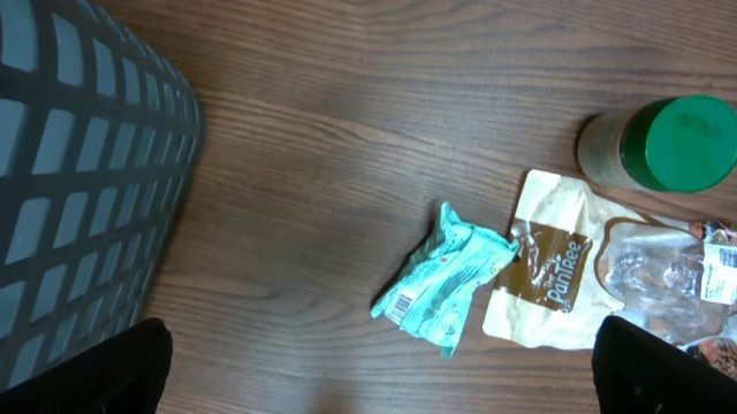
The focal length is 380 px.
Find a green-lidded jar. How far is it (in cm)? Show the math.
Location: (659, 147)
Edge pixels: (656, 101), (656, 190)
Span in pixels = 190 - 101 = 89 px
Actual span: about 6.1 cm
Depth = focal length * actual span / span in pixels = 380 * 6.1 / 89 = 26.0 cm
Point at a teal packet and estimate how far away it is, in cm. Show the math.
Location: (464, 254)
Edge pixels: (410, 334), (478, 227)
Span in pixels = sqrt((478 - 410)^2 + (334 - 227)^2) = 127 px
Actual span: about 11.1 cm
Depth = focal length * actual span / span in pixels = 380 * 11.1 / 127 = 33.2 cm
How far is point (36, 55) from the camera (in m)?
0.12
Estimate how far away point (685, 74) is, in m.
0.32
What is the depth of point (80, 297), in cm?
19.6
